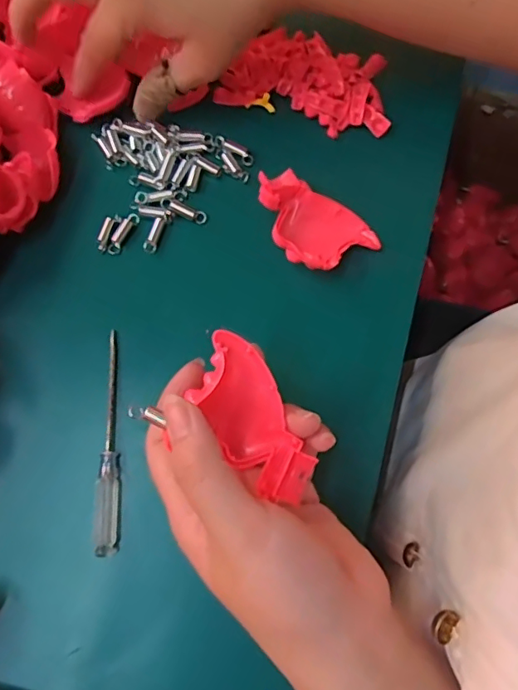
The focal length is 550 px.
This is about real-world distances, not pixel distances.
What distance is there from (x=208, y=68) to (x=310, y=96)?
0.249 ft

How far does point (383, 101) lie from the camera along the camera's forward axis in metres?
0.352

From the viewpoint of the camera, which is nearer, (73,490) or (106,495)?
(106,495)

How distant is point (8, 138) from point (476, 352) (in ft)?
0.986

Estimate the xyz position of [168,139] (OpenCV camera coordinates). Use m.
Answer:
(-0.055, -0.126, 0.335)

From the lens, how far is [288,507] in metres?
0.238

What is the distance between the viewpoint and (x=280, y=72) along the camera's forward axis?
0.353m

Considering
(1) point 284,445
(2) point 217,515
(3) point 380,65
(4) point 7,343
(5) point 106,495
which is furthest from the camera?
(3) point 380,65

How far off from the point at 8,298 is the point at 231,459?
0.172 metres

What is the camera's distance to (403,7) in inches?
11.16

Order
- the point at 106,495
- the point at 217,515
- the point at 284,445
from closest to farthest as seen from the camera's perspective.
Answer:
the point at 217,515, the point at 284,445, the point at 106,495

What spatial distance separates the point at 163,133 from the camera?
335mm

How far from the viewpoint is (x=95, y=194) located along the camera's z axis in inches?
13.28

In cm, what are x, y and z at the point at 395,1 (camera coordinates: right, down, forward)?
(7.0, -17.7, 28.1)

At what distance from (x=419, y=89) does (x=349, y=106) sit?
0.176 ft

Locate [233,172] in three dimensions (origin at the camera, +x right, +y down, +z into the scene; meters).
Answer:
(-0.016, -0.107, 0.338)

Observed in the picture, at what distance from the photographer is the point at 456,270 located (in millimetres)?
861

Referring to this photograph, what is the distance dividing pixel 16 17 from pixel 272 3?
0.140 meters

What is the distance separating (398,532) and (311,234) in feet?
0.583

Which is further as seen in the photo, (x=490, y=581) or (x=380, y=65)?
(x=380, y=65)

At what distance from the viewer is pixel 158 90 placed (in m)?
0.317

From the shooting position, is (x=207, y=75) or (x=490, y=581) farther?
(x=207, y=75)

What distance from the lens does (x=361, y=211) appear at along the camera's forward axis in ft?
1.093
